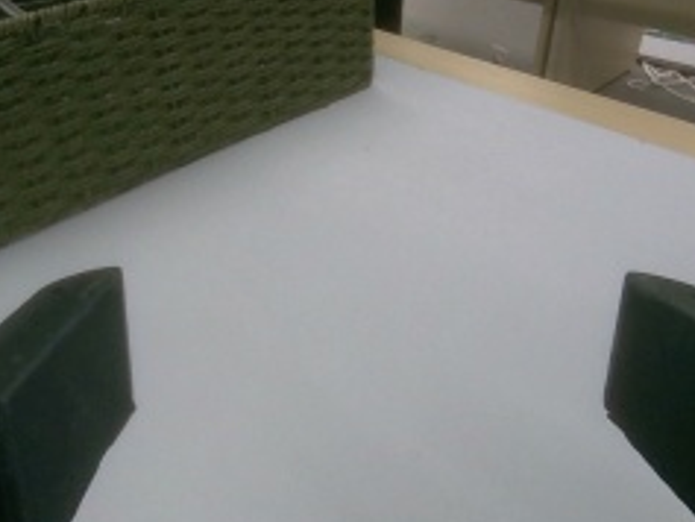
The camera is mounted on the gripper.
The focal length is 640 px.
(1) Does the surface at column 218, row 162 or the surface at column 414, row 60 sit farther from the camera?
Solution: The surface at column 414, row 60.
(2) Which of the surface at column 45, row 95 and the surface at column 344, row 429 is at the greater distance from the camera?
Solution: The surface at column 45, row 95.
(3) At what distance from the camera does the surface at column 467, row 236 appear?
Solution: About 0.365 m.
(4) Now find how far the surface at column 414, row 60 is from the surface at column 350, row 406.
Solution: About 0.426 m.
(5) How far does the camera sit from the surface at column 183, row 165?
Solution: About 0.430 m.
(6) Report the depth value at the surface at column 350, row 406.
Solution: About 0.271 m.
